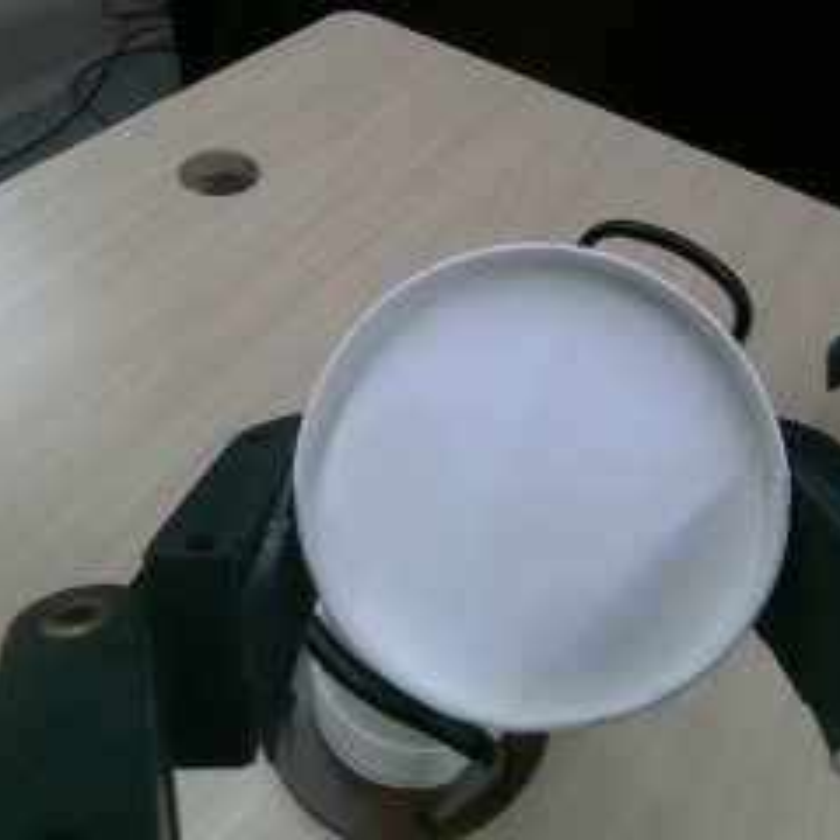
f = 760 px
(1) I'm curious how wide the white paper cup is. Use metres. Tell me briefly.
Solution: The white paper cup is roughly 0.053 m across.
